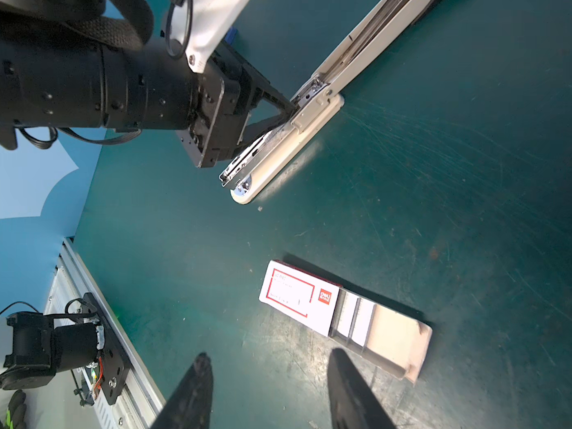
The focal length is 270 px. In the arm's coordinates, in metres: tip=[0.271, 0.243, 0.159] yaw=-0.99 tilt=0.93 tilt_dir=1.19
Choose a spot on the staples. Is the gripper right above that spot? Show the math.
Staples: at (353, 323)
Where the gripper would land: (380, 320)
Error right in the image ≈ -0.019 m
Error up in the image ≈ -0.003 m
Image right, in the arm's axes = (cos(yaw), sin(yaw)) = (cos(-0.99), sin(-0.99)) = (0.549, -0.836)
Image up, in the arm's axes = (-sin(yaw), cos(yaw)) = (0.836, 0.549)
Move = error right · image right + error up · image up = -0.019 · (0.549, -0.836) + (-0.003) · (0.836, 0.549) = (-0.013, 0.014) m
Target = tip + move = (0.271, 0.243) + (-0.013, 0.014) = (0.258, 0.257) m
Length of the move = √((-0.013)² + 0.014²) = 0.019 m
Lined up (within 0.02 m)? 0.019 < 0.02, so yes
